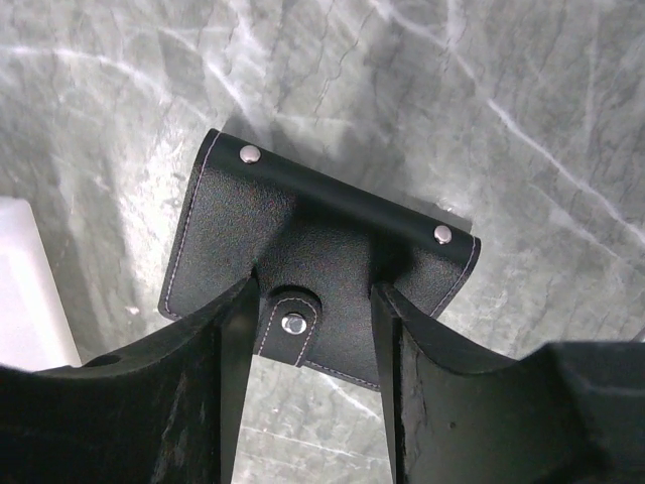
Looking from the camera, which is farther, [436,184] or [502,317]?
[502,317]

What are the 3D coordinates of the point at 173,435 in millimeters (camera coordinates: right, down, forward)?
(-27, 34, 69)

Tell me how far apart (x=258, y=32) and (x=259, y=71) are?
12mm

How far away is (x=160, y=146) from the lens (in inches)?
5.75

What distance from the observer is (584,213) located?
14.8cm

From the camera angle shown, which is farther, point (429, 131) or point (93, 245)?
point (93, 245)

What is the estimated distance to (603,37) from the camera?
121 mm

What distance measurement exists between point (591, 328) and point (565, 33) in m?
0.122

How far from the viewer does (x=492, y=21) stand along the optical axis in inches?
4.77

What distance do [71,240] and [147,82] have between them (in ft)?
0.259

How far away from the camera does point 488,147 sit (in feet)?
0.455

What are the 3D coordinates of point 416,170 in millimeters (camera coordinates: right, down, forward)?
(32, -25, 144)

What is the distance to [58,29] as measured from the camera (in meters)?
0.130

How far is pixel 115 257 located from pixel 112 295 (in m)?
0.021

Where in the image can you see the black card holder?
(323, 216)

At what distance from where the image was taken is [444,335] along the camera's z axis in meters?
0.089

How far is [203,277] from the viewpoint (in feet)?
0.502

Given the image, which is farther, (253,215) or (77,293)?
(77,293)
